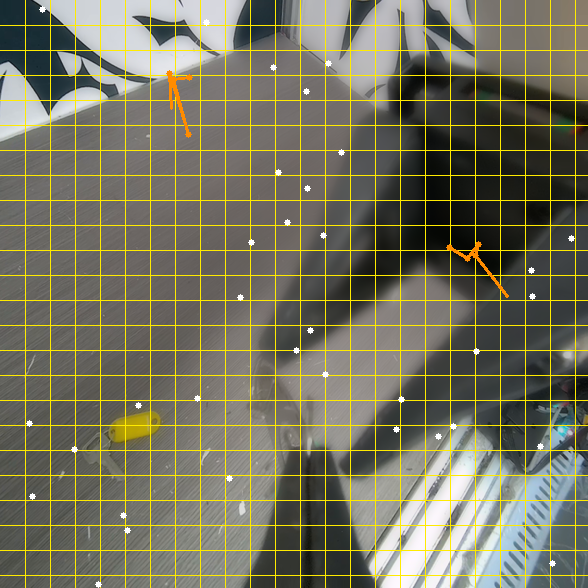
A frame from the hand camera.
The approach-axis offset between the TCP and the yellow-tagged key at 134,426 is 7 inches.
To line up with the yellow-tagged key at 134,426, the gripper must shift left.
